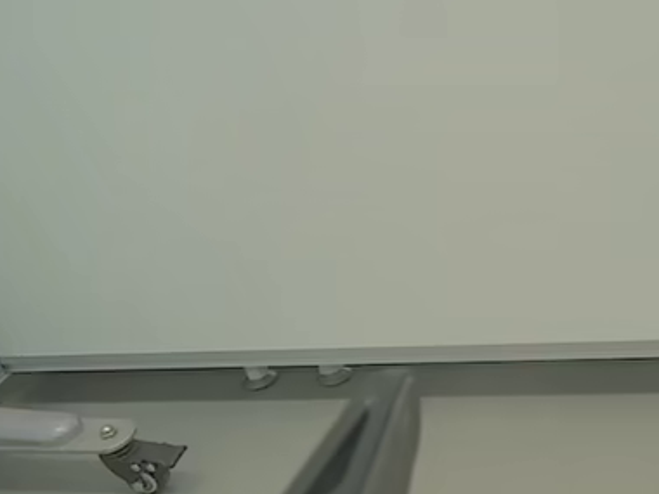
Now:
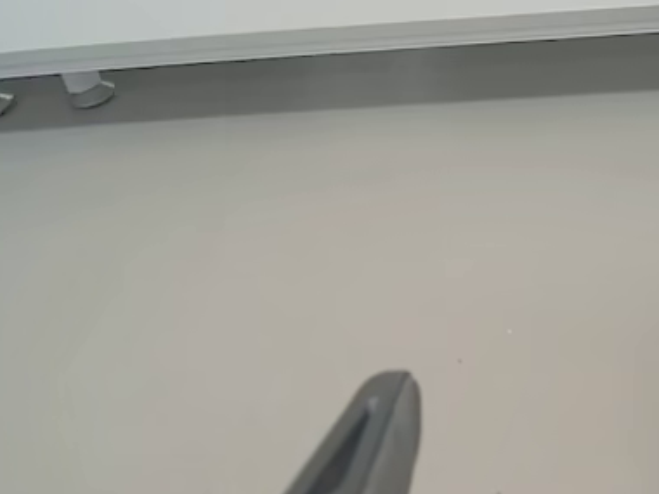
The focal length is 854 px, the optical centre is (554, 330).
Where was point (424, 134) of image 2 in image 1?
[580, 419]
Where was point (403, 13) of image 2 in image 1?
[574, 336]
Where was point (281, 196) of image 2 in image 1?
[478, 461]
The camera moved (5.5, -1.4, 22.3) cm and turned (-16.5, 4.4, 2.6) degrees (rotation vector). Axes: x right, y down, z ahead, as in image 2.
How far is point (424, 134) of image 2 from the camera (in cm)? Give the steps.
In image 1: (580, 419)
Lens distortion: small
Without the rotation = (580, 419) rotated by (16.5, -4.4, -2.6) degrees = (512, 171)
Parallax in x = 512 - 424 = 88 px
Pixels from centre = 512 - 554 = -42 px
Depth = (focal length * move right - pixels from centre * move ahead) / parallax = (854 * 5.5 - (-42) * 22.3) / 88 = (4697 - (-936.6)) / 88 = 5633.6 / 88 = 64.0 cm
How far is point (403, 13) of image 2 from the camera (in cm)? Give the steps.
In image 1: (574, 336)
Lens distortion: small
Without the rotation = (574, 336) rotated by (16.5, -4.4, -2.6) degrees = (502, 84)
Parallax in x = 502 - 403 = 99 px
Pixels from centre = 502 - 554 = -52 px
Depth = (focal length * move right - pixels from centre * move ahead) / parallax = (854 * 5.5 - (-52) * 22.3) / 99 = (4697 - (-1159.6)) / 99 = 5856.6 / 99 = 59.2 cm
